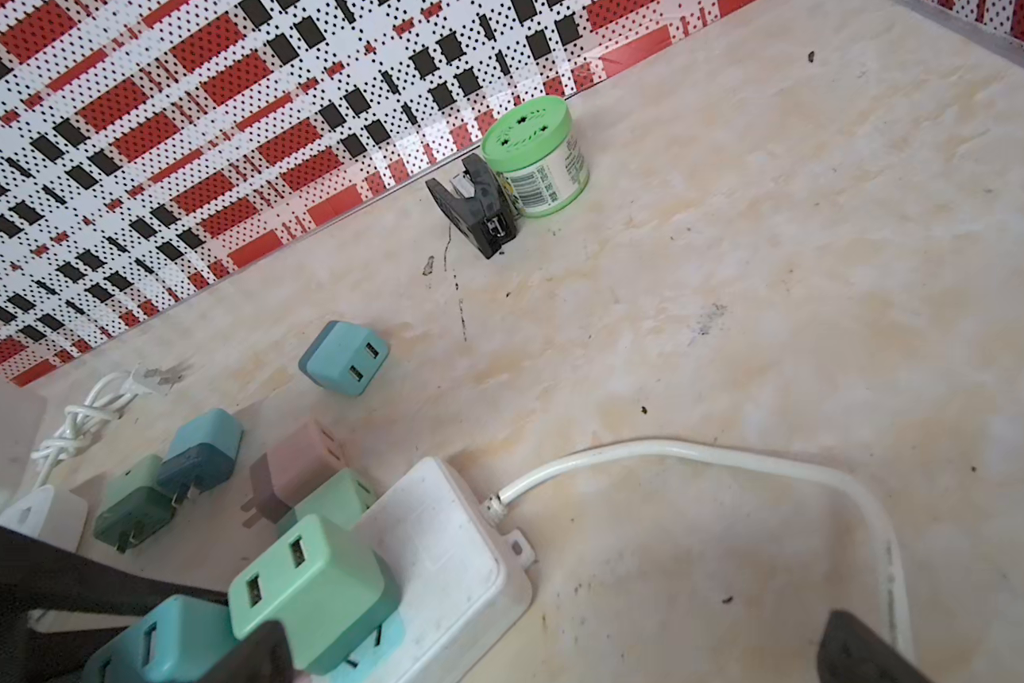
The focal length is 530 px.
Prompt: Which of the long white power strip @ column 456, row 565 or the blue square socket block @ column 345, row 356 could the wrist camera touch with a longer straight move? Answer in JSON.
Response: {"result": "the blue square socket block"}

Prompt: If the blue square socket block @ column 345, row 356 must leave the photo by the nearest side, which way does it travel, right or left? Answer in JSON.
Response: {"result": "left"}

Prompt: If this image were a map with north pointing down, which of the blue square socket block @ column 345, row 356 or the long white power strip would lie further north? Answer in JSON.
Response: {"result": "the long white power strip"}

Prompt: Suppose the gripper picks items starting from the bottom of the frame and working up. Which of the long white power strip or the blue square socket block @ column 345, row 356 does it pick first? Answer in JSON.
Response: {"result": "the long white power strip"}

